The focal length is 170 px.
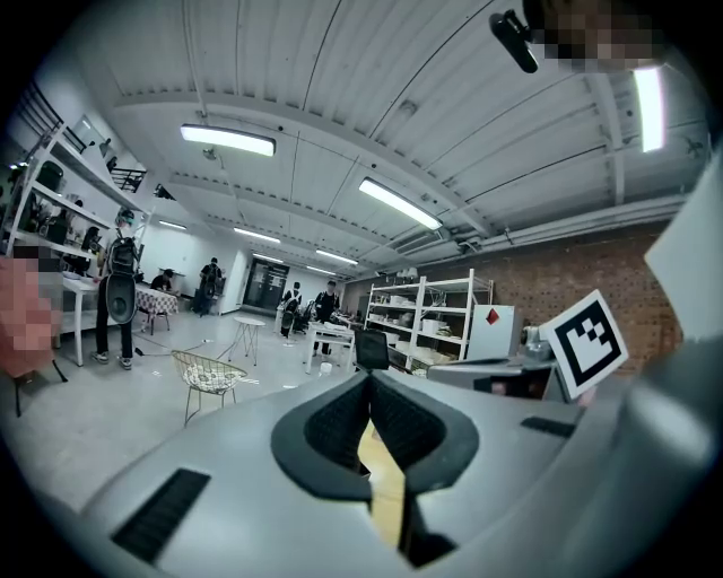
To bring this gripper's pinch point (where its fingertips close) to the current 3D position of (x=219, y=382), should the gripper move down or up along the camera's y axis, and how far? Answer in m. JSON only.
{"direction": "down", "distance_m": 0.630}

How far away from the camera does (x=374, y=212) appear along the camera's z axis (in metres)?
2.900

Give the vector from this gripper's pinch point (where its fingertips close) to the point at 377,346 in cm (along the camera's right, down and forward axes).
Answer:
(16.1, 67.1, 182.3)

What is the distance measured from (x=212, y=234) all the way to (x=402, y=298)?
561.0cm

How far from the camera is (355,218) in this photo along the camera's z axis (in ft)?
10.546

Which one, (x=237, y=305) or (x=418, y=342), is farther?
(x=237, y=305)

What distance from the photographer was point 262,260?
4.652 meters

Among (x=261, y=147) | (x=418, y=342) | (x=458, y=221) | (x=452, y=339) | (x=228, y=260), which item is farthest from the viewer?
(x=228, y=260)

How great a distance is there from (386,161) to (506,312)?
6.921ft

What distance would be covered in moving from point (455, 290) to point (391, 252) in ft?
6.676

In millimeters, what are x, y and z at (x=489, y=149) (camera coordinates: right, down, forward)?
(1259, -1354, 1191)

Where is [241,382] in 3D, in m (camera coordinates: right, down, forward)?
(-1.504, 1.202, 1.659)

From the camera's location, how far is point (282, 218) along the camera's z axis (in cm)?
361.9

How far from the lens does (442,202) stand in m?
1.956

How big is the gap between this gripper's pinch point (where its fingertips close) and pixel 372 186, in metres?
2.003

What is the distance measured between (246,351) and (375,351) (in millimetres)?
2330

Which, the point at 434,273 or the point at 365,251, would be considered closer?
the point at 434,273

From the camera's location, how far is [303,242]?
185.91 inches

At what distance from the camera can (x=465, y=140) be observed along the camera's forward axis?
120.3cm

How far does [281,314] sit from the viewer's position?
177.32 inches

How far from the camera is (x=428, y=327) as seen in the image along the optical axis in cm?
260.8

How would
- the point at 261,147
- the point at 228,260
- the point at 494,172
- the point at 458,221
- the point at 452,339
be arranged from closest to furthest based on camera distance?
1. the point at 261,147
2. the point at 494,172
3. the point at 452,339
4. the point at 458,221
5. the point at 228,260

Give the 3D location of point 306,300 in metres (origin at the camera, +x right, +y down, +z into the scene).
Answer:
(-1.723, 0.491, 5.000)

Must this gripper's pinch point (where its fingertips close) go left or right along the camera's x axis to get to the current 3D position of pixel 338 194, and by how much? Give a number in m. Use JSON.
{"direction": "left", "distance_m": 0.416}

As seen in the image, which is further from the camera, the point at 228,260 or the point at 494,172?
the point at 228,260

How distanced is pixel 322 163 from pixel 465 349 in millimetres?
3115

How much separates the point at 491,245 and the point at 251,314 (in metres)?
5.951
